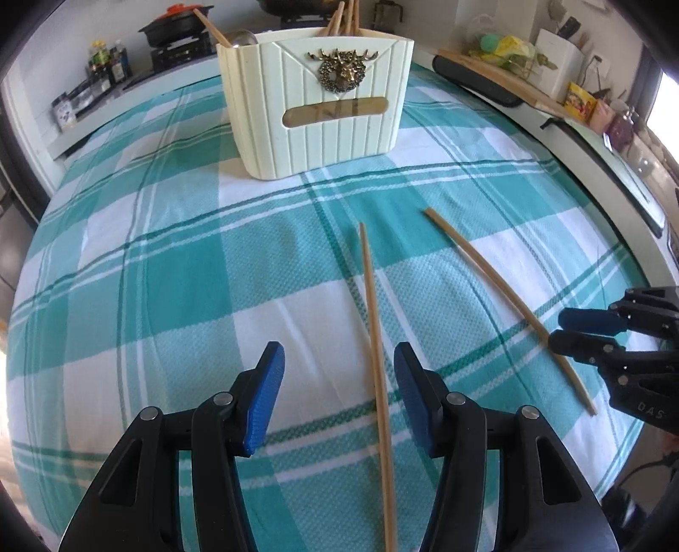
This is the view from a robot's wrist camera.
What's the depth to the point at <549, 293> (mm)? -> approximately 169 mm
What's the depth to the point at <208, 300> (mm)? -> approximately 156 mm
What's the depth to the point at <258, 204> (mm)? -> approximately 200 mm
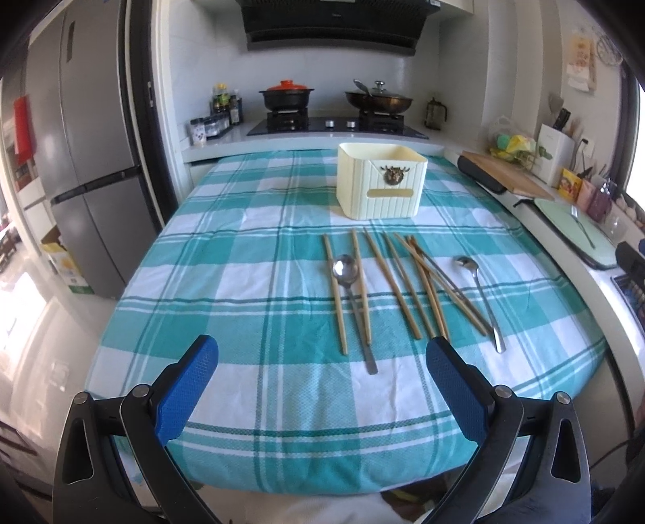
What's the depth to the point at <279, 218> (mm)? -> approximately 479 mm
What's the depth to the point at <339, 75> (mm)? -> approximately 1062 mm
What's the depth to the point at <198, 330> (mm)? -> approximately 284 mm
